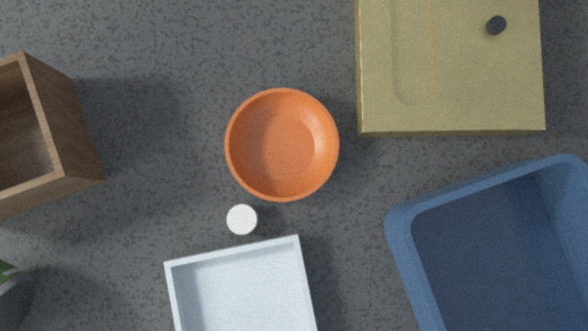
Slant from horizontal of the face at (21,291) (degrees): 90°
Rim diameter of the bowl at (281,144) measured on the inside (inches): 3.4 inches
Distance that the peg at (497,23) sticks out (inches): 0.3 inches
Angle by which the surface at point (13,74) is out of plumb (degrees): 0°
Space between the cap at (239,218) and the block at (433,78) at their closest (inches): 4.3 inches
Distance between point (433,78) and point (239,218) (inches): 7.7 inches
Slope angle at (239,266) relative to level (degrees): 0°
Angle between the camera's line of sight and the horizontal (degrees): 85°
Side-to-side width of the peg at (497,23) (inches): 0.6 inches
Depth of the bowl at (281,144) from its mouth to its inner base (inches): 0.8 inches
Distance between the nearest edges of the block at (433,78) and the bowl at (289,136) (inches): 0.8 inches
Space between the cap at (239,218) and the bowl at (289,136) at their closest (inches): 0.4 inches
